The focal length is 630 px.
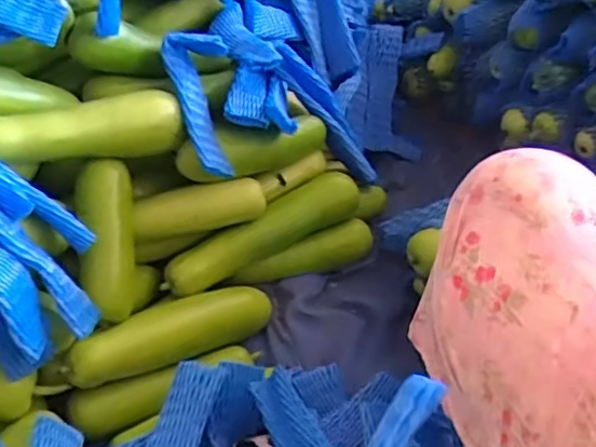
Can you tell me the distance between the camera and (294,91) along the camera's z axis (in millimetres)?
838

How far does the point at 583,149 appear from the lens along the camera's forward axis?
0.828m

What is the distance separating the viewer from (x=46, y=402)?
65.0cm

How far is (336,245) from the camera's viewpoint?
0.838 metres

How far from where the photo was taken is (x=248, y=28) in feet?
2.623

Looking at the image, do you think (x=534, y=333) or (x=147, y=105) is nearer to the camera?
(x=534, y=333)

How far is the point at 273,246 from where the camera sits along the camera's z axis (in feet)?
2.687

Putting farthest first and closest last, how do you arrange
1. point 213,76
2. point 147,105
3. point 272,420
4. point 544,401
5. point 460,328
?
1. point 213,76
2. point 147,105
3. point 272,420
4. point 460,328
5. point 544,401

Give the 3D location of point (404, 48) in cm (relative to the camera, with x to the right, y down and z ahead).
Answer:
(17.4, -28.8, 103.1)

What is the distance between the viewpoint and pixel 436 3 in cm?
99.2

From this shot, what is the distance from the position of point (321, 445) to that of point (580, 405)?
0.222 meters

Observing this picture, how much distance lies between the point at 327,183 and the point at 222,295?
0.681 ft

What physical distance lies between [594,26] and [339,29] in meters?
0.363

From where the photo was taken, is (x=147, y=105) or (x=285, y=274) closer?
(x=147, y=105)

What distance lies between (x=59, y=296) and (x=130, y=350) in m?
0.118

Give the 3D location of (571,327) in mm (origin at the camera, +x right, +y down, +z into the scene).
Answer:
(187, 71, 428)

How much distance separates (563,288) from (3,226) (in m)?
0.474

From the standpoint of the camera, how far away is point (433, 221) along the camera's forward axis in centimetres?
77.3

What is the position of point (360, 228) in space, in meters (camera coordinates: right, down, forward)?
(0.085, 0.007, 0.862)

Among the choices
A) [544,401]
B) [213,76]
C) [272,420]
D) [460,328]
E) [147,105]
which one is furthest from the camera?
[213,76]

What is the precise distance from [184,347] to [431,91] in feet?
1.974

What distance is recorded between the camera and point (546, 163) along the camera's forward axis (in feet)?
1.579
